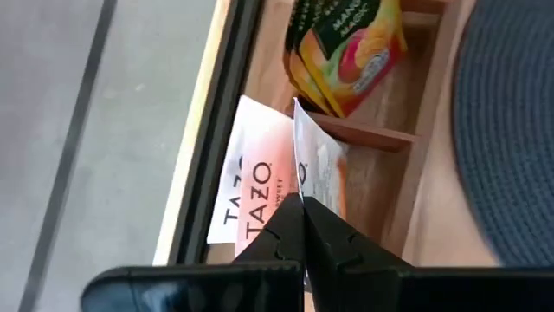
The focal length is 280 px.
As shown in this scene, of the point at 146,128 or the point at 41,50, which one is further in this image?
the point at 41,50

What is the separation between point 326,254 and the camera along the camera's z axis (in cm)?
7.0

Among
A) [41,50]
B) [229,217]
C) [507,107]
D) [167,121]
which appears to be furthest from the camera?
[41,50]

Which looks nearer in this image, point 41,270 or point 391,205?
point 391,205

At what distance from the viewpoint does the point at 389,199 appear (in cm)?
17.9

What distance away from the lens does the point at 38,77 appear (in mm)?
1386

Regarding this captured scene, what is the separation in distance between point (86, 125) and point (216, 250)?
4.581 feet

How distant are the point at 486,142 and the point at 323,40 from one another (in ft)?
0.41

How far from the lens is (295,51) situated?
127mm

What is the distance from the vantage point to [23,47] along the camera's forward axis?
1.43 m

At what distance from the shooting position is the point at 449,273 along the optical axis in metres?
0.04

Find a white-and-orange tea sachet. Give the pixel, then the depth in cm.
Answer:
(319, 165), 12.9 cm

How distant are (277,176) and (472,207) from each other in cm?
12.9

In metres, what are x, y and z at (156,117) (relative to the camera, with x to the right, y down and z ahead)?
(-0.530, -0.177, 1.201)

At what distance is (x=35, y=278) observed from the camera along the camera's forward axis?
1240mm

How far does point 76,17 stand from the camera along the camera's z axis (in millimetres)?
1383

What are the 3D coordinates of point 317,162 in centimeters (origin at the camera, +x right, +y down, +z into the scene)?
(1.7, 0.2, 12.6)

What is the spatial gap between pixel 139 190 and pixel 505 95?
1251 millimetres
